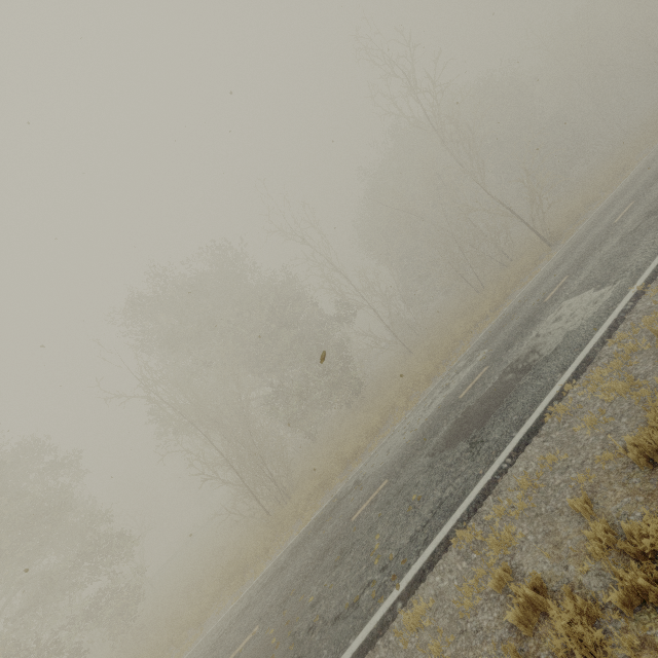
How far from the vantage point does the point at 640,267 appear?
8.73 metres

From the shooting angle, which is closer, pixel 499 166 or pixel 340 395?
pixel 340 395

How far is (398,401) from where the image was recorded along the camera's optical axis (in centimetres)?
1642

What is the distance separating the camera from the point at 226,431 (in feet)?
60.3

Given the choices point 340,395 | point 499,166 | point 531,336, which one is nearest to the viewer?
point 531,336

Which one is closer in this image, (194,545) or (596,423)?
(596,423)

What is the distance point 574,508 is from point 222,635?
10.8 metres

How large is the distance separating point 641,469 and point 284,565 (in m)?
10.2

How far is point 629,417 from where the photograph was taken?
17.5ft

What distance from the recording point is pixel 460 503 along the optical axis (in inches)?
258

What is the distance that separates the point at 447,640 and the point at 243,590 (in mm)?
10942

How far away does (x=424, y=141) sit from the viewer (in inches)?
1302

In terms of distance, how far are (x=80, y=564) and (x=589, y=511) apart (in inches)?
890

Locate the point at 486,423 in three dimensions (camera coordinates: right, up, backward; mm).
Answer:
(3920, -2337, -8172)

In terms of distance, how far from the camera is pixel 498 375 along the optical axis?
32.2 feet

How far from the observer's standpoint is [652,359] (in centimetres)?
599

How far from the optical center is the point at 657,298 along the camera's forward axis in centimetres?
734

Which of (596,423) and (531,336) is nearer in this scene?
(596,423)

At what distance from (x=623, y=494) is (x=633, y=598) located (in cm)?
144

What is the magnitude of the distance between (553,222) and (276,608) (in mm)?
28178

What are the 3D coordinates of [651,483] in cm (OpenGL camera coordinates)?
(415, -199, -423)

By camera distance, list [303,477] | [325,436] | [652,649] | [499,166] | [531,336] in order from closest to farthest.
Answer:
[652,649], [531,336], [303,477], [325,436], [499,166]
